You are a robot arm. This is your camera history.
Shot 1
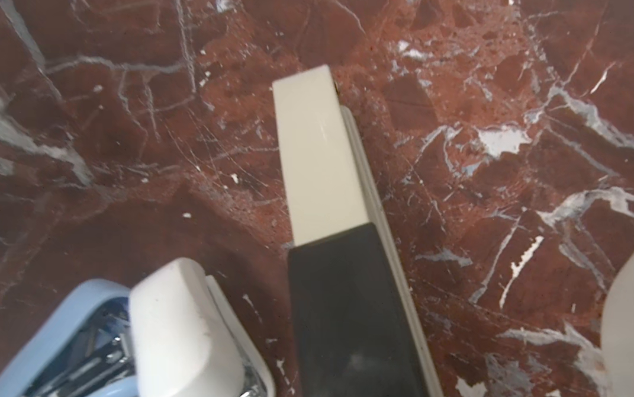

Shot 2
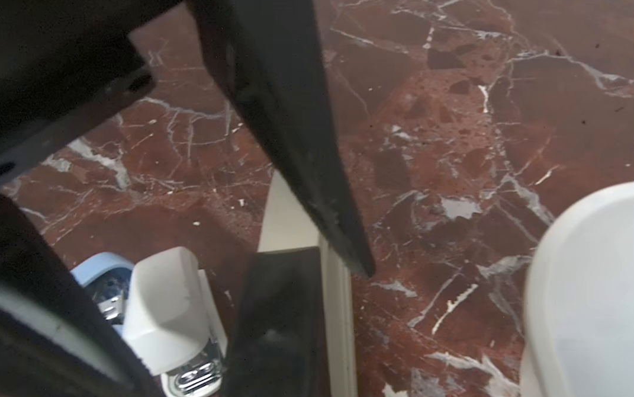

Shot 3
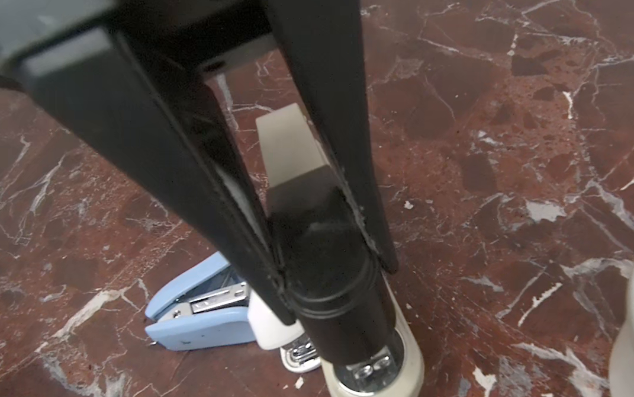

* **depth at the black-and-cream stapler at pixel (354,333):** 10.5 centimetres
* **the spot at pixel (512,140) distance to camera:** 25.0 centimetres
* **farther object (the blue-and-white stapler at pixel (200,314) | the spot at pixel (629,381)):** the blue-and-white stapler at pixel (200,314)
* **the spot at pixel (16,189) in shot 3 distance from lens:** 35.5 centimetres
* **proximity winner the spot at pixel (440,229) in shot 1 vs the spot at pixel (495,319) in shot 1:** the spot at pixel (495,319) in shot 1
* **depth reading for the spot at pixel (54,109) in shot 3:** 9.1 centimetres
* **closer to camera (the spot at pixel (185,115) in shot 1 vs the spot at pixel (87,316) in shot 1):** the spot at pixel (87,316) in shot 1
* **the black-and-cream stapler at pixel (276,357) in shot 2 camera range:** 11.1 centimetres
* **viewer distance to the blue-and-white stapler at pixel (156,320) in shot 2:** 15.1 centimetres
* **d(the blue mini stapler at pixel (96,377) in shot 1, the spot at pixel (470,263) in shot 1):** 13.7 centimetres
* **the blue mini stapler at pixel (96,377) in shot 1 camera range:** 14.5 centimetres
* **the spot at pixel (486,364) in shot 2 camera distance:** 15.0 centimetres
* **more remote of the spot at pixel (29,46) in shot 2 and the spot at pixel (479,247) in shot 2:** the spot at pixel (479,247) in shot 2
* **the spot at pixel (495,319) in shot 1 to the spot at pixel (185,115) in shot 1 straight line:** 17.3 centimetres
